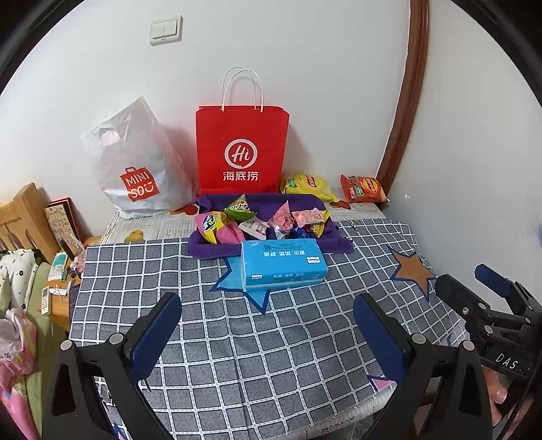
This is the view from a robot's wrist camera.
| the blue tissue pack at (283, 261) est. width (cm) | 9 |
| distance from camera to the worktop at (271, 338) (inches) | 12 |
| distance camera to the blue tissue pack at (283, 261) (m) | 0.38 |
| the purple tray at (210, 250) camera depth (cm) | 42 |
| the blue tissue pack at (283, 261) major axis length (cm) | 16 |
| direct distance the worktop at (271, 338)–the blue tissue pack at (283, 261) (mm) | 139 |
